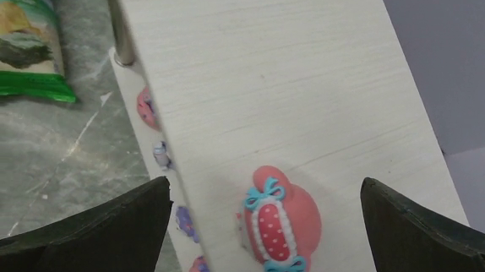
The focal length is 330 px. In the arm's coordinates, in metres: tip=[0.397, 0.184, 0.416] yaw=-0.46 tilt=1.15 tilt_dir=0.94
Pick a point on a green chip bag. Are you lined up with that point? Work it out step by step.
Green chip bag: pixel (30, 55)
Spot straight below the gripper: (259, 187)
Offset right in the picture ≈ -0.208 m
Offset up in the picture ≈ 0.192 m
Picture right, in the arm's axes = (cos(yaw), sin(yaw)) = (cos(-0.46), sin(-0.46)) = (0.896, -0.444)
Picture up, in the arm's axes = (-sin(yaw), cos(yaw)) = (0.444, 0.896)
Move = offset right · picture right + offset up · picture up = -0.208 · (0.896, -0.444) + 0.192 · (0.444, 0.896) = (-0.101, 0.264) m
Goal = tip + move = (0.397, 0.184) + (-0.101, 0.264) = (0.296, 0.448) m
Length of the move = √((-0.101)² + 0.264²) = 0.283 m
Lined up (within 0.02 m)? 0.283 ≥ 0.02, so no
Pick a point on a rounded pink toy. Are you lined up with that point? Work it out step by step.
Rounded pink toy: pixel (144, 106)
Spot straight below the gripper: (259, 187)
Offset right in the picture ≈ -0.066 m
Offset up in the picture ≈ 0.138 m
Picture right, in the arm's axes = (cos(yaw), sin(yaw)) = (cos(-0.46), sin(-0.46)) = (0.896, -0.444)
Picture up, in the arm's axes = (-sin(yaw), cos(yaw)) = (0.444, 0.896)
Move = offset right · picture right + offset up · picture up = -0.066 · (0.896, -0.444) + 0.138 · (0.444, 0.896) = (0.002, 0.153) m
Goal = tip + move = (0.397, 0.184) + (0.002, 0.153) = (0.399, 0.337) m
Length of the move = √(0.002² + 0.153²) = 0.153 m
Lined up (within 0.02 m)? 0.153 ≥ 0.02, so no
